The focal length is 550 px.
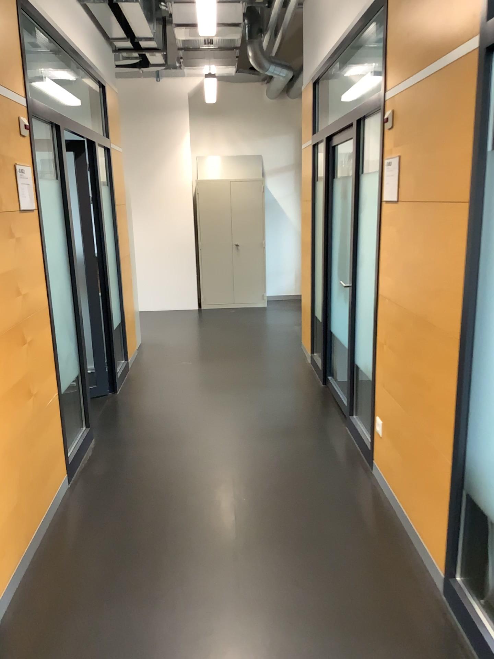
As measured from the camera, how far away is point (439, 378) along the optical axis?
2.20 meters

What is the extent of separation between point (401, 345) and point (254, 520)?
116 centimetres

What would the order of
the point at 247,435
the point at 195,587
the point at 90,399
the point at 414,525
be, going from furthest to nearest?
the point at 90,399
the point at 247,435
the point at 414,525
the point at 195,587

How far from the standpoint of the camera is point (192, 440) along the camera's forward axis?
147 inches

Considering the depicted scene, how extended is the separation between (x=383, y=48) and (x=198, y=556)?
266 centimetres

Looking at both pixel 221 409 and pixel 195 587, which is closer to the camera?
pixel 195 587

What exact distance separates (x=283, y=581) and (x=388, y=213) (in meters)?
1.82

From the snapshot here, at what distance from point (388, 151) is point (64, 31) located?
234 cm

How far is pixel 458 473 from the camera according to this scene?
209 cm

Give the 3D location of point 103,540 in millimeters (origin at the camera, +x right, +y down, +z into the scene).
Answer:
(-693, 1058, 2662)

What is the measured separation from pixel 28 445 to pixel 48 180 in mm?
1569

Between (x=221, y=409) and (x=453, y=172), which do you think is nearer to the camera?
(x=453, y=172)

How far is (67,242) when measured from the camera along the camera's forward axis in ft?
11.9

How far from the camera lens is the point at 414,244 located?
2.46 meters

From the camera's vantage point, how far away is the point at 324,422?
3990mm

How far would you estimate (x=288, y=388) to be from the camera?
4.70 meters

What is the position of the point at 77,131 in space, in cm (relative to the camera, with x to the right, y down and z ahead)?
(-116, -131, 377)

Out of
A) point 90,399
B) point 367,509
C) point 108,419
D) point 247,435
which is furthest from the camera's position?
point 90,399

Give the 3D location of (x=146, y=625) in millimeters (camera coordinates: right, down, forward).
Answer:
(-384, 1173, 2125)

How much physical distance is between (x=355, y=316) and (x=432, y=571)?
173cm

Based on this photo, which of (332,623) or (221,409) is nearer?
(332,623)

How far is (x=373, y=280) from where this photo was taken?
3.15 meters

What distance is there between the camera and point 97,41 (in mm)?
4430
